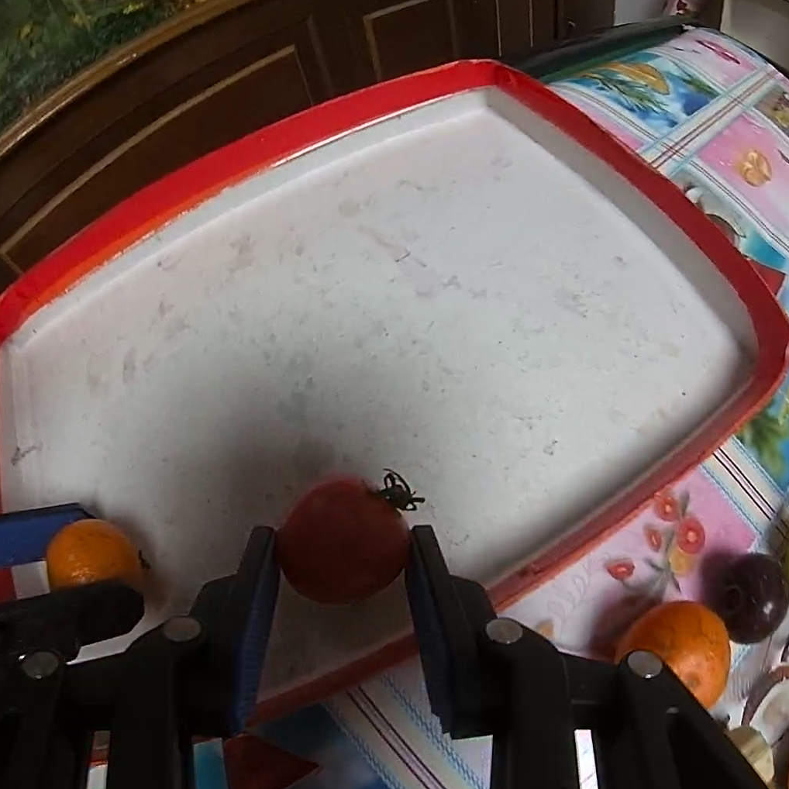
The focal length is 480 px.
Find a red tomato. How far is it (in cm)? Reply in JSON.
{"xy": [342, 542], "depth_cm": 10.6}
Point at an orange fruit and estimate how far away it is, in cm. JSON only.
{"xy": [686, 634], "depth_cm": 8.7}
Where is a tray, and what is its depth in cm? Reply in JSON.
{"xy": [432, 277], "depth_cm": 17.0}
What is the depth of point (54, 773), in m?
0.045
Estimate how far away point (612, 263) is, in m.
0.160
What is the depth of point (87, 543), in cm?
12.1
